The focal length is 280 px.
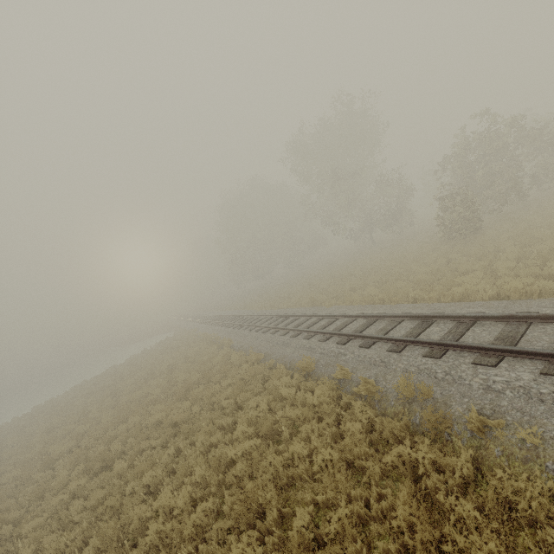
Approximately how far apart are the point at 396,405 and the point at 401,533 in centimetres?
254

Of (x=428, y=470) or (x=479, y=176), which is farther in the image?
(x=479, y=176)

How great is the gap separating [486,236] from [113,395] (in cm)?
2643

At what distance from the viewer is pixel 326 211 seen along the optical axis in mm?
34438

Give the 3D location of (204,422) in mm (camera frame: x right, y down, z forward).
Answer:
(-2615, 5278, 10023)

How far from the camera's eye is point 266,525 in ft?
17.0

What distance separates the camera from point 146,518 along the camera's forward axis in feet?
22.1

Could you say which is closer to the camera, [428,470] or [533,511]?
[533,511]

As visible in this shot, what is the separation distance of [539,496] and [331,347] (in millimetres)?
7161

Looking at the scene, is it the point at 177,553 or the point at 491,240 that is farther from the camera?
the point at 491,240

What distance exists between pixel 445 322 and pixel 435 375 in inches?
103

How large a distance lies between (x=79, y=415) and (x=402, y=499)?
69.8ft

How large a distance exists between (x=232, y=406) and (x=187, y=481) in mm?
3015

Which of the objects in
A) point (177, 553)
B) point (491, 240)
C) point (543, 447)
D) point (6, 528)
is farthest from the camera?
point (491, 240)

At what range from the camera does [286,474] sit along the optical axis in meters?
6.21

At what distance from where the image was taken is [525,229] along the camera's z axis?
1507cm

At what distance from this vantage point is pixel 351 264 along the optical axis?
2773 centimetres

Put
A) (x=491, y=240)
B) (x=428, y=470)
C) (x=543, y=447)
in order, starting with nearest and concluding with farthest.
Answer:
(x=543, y=447) → (x=428, y=470) → (x=491, y=240)

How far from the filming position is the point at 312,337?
12523 mm

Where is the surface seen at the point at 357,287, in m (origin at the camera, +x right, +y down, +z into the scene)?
(5.44, 0.73, 18.61)

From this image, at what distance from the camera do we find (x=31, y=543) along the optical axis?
757 centimetres
